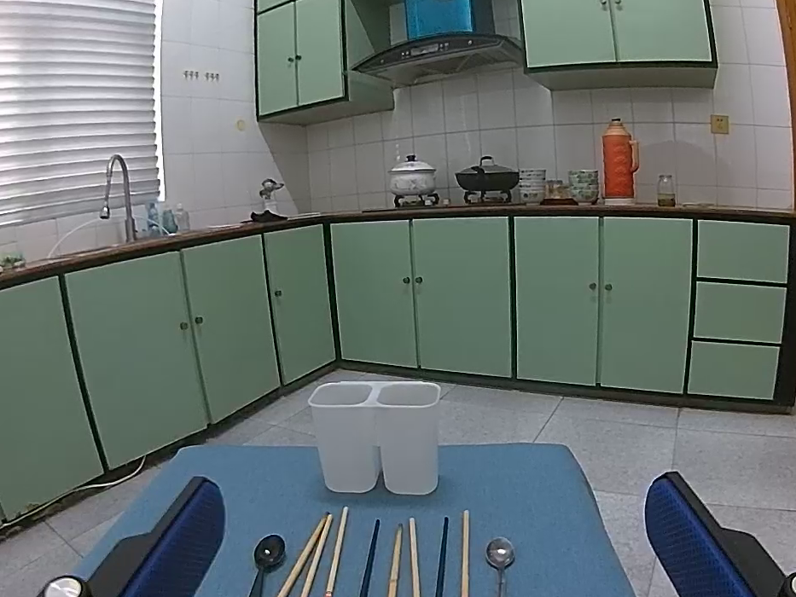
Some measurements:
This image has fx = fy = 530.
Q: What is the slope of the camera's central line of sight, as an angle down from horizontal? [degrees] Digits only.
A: 11
